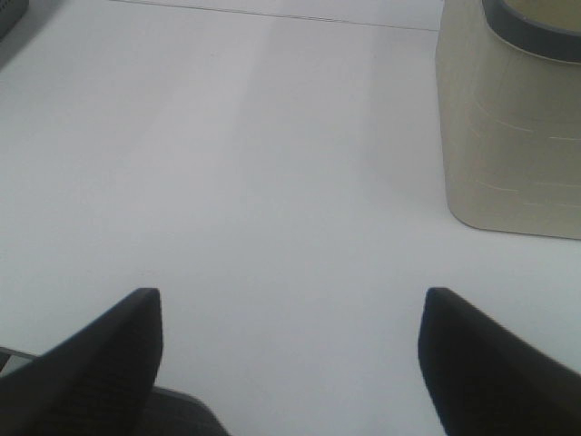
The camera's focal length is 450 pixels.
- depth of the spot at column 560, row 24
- Around 22.9 inches.
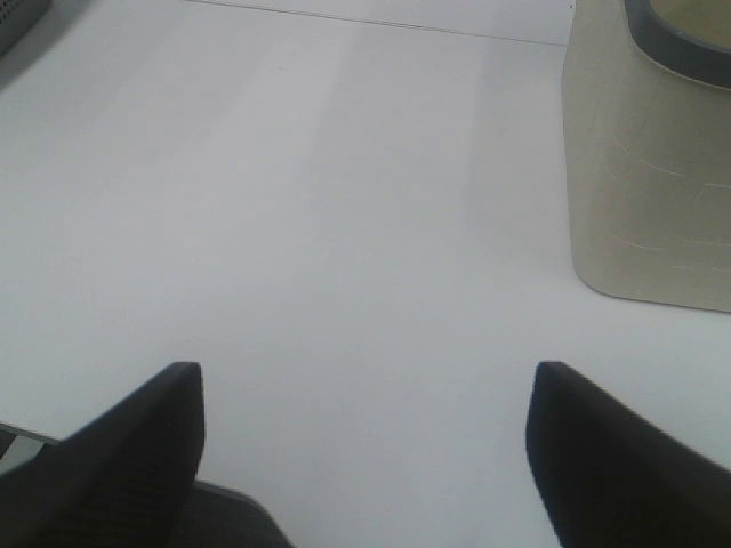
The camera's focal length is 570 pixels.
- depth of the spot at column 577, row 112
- Around 19.8 inches.
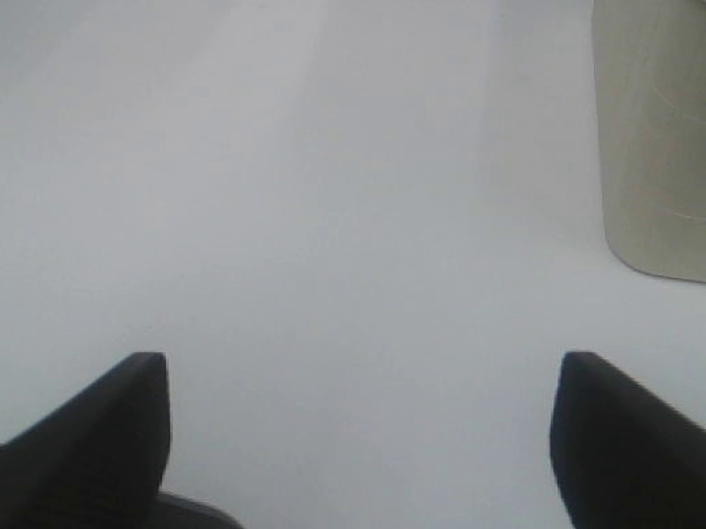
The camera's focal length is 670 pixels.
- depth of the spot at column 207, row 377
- Around 15.9 inches.
